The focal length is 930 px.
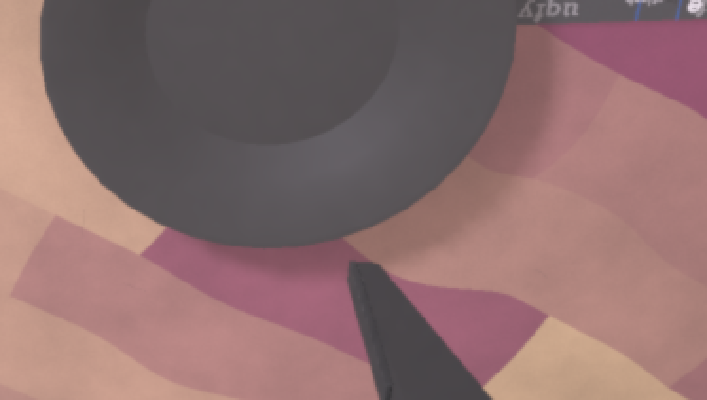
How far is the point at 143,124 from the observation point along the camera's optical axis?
0.323 m

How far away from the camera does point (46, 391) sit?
40.0cm

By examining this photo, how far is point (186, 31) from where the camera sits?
0.312 meters

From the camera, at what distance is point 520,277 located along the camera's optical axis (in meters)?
0.395

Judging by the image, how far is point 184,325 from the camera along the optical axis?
38.8cm

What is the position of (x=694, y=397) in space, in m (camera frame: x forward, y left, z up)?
(0.444, -0.143, -0.084)

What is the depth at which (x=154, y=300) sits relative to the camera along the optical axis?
37.9 cm

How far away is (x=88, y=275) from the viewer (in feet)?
1.208

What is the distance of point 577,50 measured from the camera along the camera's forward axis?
1.121 feet

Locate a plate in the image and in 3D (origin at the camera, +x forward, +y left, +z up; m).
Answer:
(277, 29), at (0.316, 0.026, 0.058)
